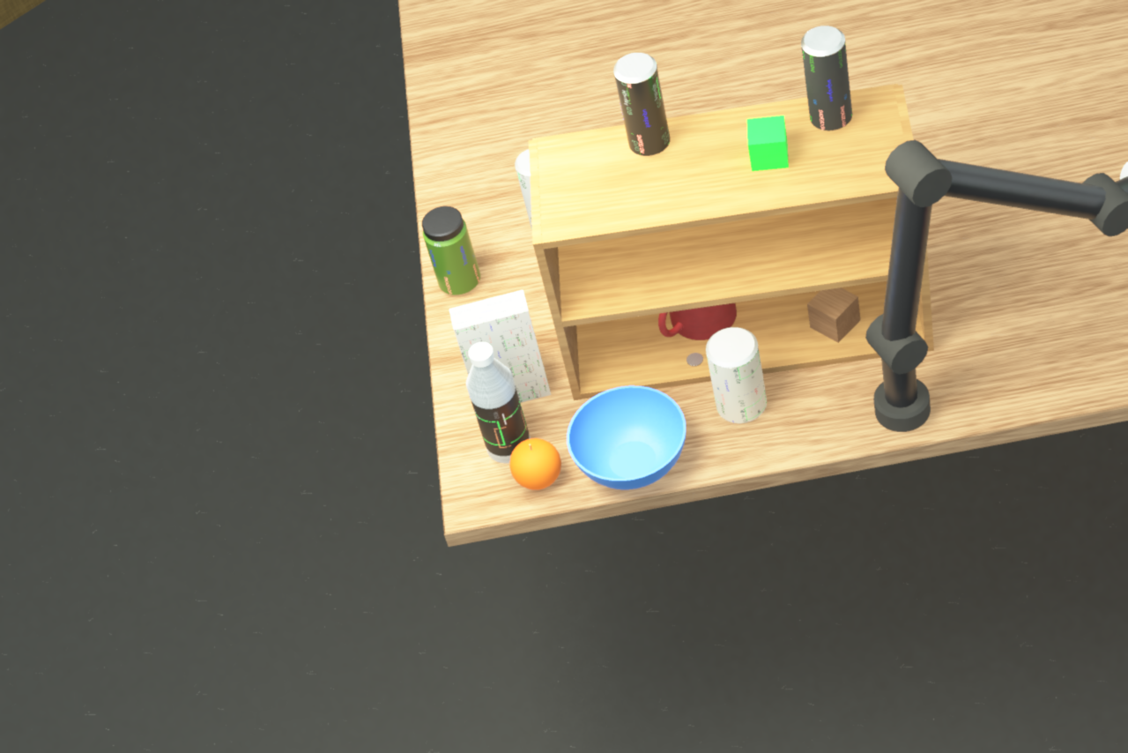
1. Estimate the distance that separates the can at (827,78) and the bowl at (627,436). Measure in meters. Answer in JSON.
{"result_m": 0.54}
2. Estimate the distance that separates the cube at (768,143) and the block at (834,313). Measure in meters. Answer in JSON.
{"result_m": 0.30}
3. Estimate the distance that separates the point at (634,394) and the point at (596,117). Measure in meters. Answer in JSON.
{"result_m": 0.58}
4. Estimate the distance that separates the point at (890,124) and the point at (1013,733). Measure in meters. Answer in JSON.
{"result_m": 1.14}
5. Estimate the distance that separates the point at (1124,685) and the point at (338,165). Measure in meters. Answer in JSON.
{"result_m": 1.92}
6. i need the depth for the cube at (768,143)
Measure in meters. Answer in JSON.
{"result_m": 2.76}
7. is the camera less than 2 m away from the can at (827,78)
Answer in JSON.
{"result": false}
